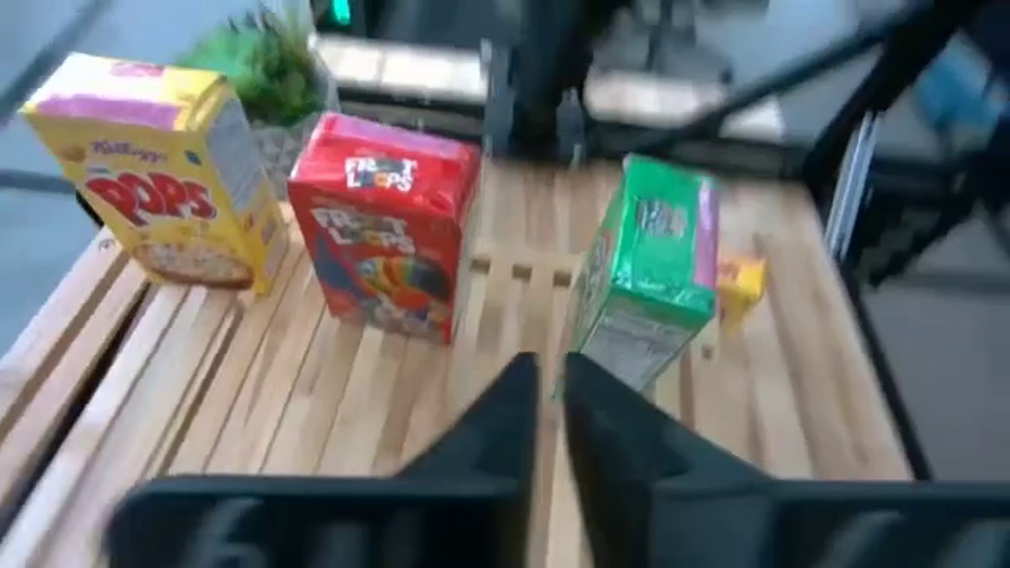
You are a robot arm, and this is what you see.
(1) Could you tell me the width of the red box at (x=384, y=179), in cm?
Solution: approximately 7.6 centimetres
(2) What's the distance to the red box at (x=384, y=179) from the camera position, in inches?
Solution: approximately 8.1 inches
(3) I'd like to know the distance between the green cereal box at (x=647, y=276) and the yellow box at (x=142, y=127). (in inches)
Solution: approximately 8.3 inches
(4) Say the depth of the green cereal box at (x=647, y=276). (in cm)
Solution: approximately 19.4 centimetres
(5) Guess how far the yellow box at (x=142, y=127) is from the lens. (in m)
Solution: approximately 0.207 metres
